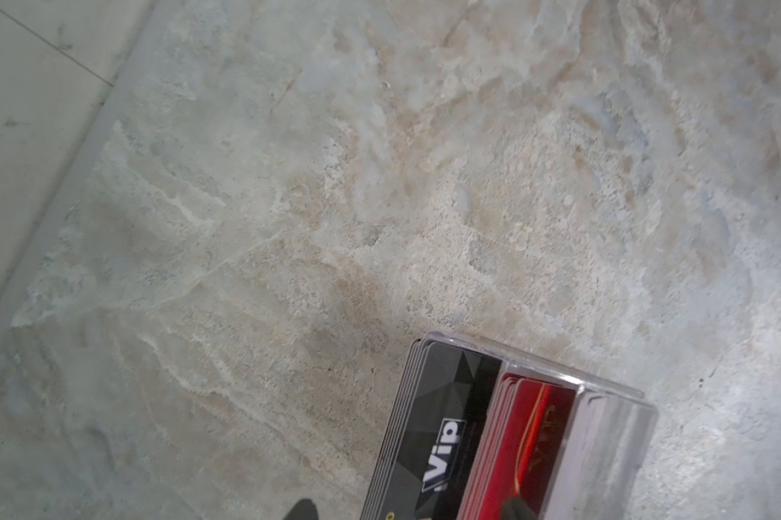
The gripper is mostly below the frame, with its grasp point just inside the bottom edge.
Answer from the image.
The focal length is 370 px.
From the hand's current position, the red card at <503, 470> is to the right.
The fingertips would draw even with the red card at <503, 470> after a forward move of 43 millimeters.
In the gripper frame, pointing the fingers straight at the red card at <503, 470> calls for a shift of 40 millimeters to the right and 33 millimeters down.
